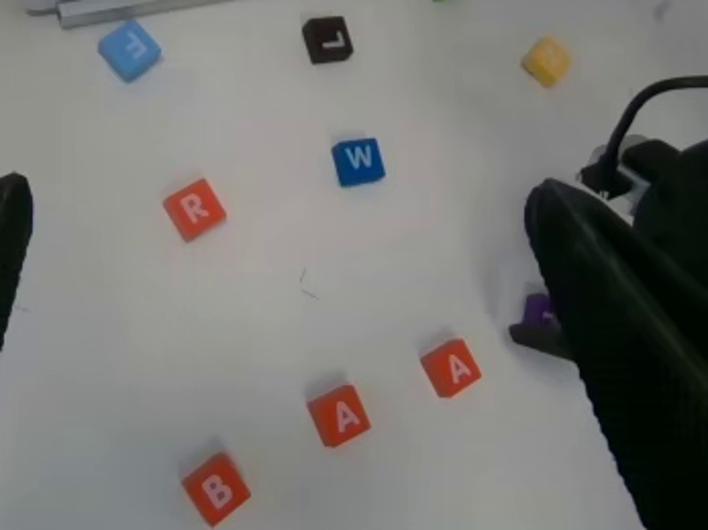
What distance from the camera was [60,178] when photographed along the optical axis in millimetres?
388

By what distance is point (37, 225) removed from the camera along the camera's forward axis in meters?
0.377

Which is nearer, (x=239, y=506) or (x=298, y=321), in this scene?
(x=239, y=506)

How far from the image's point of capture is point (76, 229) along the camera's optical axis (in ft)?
1.271

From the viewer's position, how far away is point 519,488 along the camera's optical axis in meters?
0.496

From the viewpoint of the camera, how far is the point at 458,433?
0.482 metres

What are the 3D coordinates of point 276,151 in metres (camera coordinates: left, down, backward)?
(0.055, -0.080, -0.459)

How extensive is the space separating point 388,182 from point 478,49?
0.498 feet

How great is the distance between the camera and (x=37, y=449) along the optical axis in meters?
0.356

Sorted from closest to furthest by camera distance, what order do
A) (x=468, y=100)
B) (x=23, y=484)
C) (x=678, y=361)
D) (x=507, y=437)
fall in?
(x=678, y=361) < (x=23, y=484) < (x=507, y=437) < (x=468, y=100)

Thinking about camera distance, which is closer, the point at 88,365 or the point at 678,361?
the point at 678,361

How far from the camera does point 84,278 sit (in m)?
0.385

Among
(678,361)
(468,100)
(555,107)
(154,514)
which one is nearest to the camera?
(678,361)

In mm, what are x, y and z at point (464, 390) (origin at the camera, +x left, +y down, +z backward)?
(-74, 87, -491)

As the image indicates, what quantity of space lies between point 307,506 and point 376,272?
16.2 cm

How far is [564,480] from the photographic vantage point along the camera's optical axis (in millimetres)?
514

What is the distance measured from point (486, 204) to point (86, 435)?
33.5cm

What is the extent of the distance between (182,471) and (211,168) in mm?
195

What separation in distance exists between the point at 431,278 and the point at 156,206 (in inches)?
8.06

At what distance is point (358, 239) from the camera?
0.475 m

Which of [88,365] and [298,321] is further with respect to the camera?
[298,321]

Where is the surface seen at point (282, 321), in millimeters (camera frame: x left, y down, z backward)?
(48, 37, -439)

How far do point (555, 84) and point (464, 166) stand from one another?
0.128m
